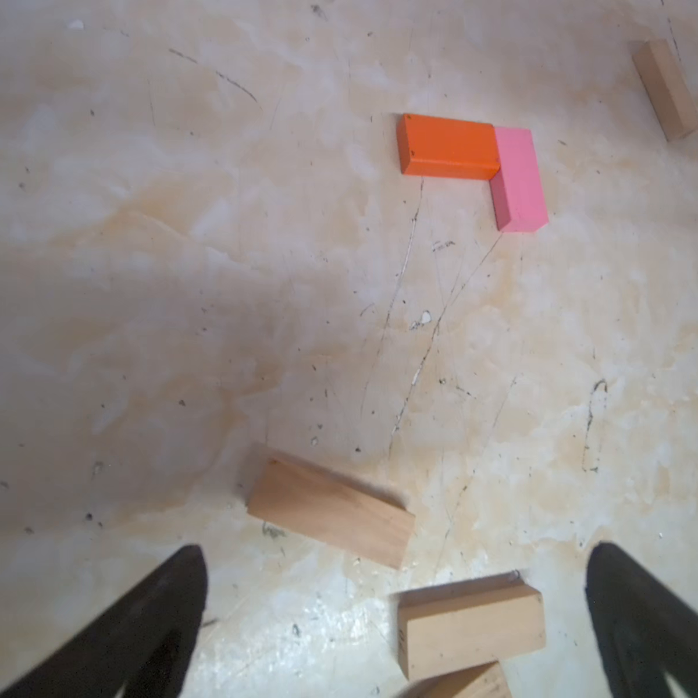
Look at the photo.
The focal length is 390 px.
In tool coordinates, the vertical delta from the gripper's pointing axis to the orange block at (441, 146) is 3.2 in up.
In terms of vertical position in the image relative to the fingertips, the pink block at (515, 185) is further up.
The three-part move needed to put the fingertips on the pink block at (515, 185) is 3.0 in to the right, 2.4 in up and 7.8 in forward.
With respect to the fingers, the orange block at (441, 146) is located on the right.
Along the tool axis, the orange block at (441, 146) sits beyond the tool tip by 7.6 in.
